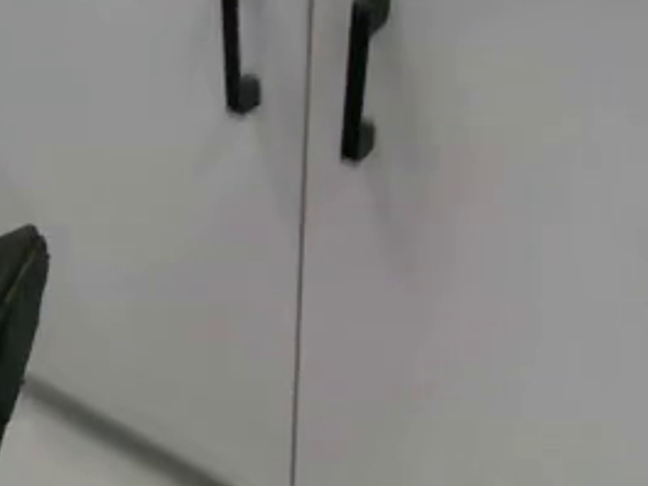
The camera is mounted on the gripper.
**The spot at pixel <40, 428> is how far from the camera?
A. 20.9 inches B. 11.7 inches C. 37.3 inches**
C.

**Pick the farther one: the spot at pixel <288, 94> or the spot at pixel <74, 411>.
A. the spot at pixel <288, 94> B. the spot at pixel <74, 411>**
B.

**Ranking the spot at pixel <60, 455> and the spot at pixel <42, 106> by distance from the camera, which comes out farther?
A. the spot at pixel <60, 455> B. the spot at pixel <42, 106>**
A.

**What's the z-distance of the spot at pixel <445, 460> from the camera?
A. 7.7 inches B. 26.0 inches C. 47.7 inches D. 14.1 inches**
B.

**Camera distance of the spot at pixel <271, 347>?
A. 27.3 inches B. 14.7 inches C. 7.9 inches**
A.

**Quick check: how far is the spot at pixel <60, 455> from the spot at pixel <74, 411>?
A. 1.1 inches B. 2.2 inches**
B.

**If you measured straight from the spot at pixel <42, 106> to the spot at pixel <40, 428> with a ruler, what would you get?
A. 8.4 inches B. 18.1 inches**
B.

